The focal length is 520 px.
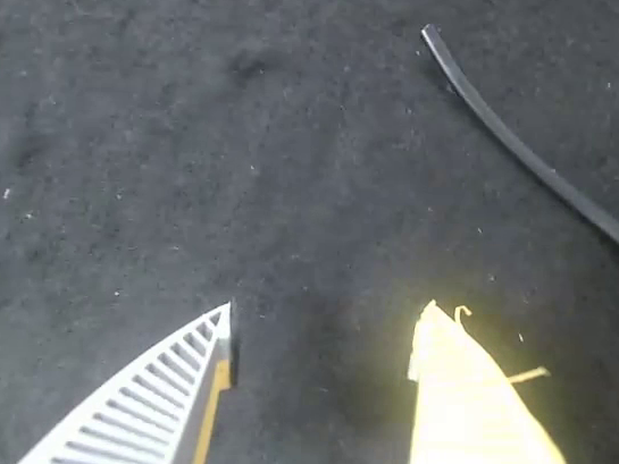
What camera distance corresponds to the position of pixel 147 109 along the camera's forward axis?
0.17 meters

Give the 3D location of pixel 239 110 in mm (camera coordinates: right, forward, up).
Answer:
(-23, 167, 39)

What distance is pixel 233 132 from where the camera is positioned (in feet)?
0.55

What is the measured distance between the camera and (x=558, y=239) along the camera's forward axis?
159 mm

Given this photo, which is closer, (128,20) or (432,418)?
(432,418)

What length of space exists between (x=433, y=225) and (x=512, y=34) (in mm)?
68

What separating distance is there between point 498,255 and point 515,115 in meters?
0.04

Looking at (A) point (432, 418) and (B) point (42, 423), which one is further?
(B) point (42, 423)

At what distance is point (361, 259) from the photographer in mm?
159

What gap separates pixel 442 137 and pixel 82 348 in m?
0.13

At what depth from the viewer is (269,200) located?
0.532 ft

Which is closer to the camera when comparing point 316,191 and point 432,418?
point 432,418

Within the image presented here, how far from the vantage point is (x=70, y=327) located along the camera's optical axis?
15.6 cm

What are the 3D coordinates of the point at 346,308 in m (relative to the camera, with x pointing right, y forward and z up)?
(0.011, 0.156, -0.023)

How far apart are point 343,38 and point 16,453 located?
0.16 metres

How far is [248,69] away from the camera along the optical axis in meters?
0.17

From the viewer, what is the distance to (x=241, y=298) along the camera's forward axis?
157mm

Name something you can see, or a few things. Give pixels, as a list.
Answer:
- thin black cord [541,167]
